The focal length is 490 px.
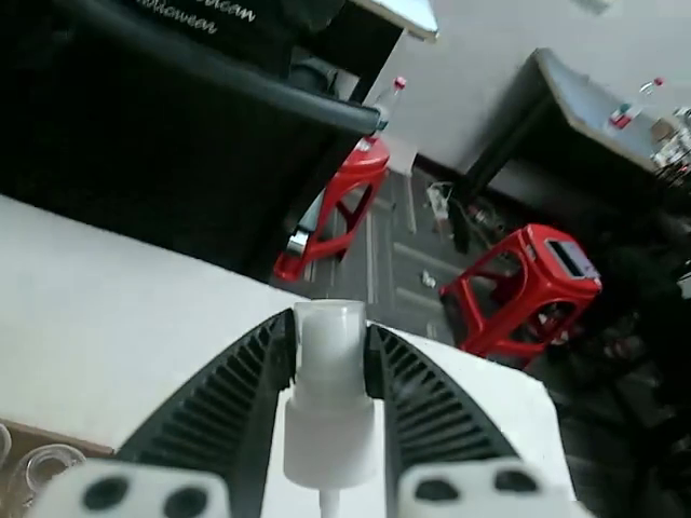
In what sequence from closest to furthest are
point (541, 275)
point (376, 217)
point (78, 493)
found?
point (78, 493)
point (541, 275)
point (376, 217)

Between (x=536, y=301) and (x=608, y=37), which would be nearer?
(x=536, y=301)

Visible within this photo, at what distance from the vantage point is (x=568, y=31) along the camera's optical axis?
1873 mm

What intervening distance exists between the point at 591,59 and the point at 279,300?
1.946 metres

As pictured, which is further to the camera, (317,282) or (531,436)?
(317,282)

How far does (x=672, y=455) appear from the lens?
1.479 metres

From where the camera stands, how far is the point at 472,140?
2186 mm

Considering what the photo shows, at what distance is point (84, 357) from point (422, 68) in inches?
71.57

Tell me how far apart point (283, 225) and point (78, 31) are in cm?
30.7

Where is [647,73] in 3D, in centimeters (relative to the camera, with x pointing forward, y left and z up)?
(199.0, -119.3, 75.7)

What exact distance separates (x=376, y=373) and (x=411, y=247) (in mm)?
1674

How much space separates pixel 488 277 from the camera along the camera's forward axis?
1.717 meters

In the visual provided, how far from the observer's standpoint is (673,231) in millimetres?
1621

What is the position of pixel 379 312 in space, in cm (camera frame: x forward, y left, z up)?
(150.5, -7.6, -16.5)

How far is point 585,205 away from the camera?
7.557 ft

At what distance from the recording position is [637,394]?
180.6cm

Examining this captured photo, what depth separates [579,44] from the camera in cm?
191.1

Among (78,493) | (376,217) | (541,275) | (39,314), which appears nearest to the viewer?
(78,493)

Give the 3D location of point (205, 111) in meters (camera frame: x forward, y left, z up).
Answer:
(0.527, 0.161, 0.160)

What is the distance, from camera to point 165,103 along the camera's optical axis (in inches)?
20.44

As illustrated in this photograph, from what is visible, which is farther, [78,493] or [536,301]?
[536,301]

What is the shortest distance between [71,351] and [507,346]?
1.375 metres

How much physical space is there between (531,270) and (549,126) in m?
0.879
